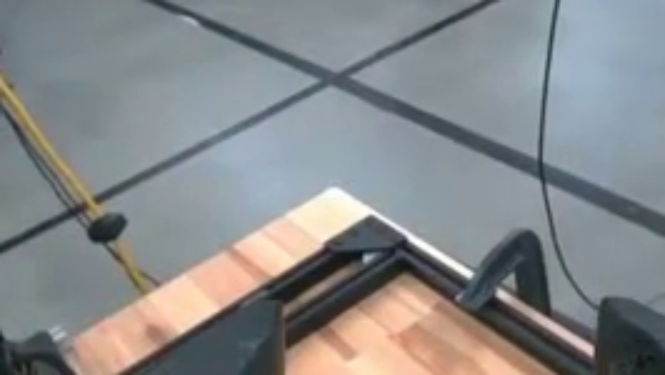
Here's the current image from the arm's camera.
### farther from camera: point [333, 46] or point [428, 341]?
point [333, 46]

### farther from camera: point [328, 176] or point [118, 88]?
point [118, 88]

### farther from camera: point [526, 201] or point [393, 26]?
point [393, 26]

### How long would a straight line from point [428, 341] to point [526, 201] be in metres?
1.67

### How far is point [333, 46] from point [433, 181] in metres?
1.21

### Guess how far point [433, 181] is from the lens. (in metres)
2.49

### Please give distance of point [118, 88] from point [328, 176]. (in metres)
1.46

